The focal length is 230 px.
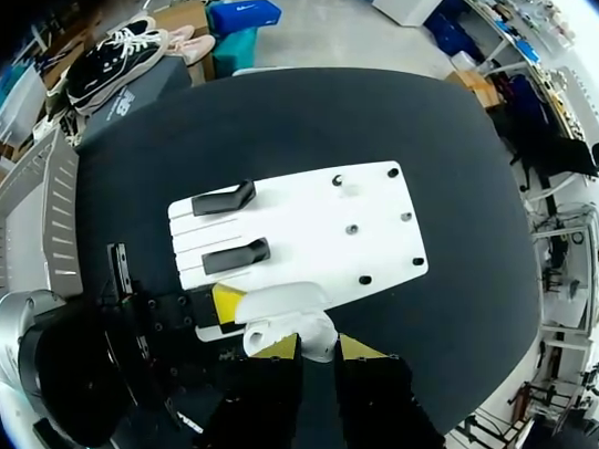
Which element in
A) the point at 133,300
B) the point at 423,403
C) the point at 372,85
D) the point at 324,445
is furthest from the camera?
the point at 372,85

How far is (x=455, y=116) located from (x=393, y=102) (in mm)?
159

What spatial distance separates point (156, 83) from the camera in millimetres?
410

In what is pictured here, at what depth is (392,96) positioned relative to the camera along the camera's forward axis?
334 mm

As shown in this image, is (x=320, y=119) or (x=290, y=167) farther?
(x=320, y=119)

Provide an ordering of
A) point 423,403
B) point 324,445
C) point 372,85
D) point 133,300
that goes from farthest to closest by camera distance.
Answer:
point 372,85 → point 423,403 → point 324,445 → point 133,300

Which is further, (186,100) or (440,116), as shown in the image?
(440,116)

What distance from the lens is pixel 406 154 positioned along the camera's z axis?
0.31m

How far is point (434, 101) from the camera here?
355 mm

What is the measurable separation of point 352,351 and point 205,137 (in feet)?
0.94

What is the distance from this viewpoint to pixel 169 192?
0.825 ft

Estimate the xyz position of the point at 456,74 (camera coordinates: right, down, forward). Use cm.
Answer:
(122.3, -128.3, 129.1)

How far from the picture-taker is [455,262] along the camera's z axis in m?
0.29

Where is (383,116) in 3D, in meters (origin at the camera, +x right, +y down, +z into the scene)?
(0.126, -0.171, 0.320)

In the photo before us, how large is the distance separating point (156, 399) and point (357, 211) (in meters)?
0.27

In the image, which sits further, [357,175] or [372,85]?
[372,85]

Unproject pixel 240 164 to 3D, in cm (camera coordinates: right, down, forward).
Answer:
(-7.1, -7.3, 27.0)

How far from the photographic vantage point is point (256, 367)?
79 millimetres

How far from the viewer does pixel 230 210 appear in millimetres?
240

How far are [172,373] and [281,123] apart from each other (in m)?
0.29

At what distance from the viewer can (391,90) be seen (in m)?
0.34

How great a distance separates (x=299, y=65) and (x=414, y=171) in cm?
132.2

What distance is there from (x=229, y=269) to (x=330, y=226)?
0.396 ft
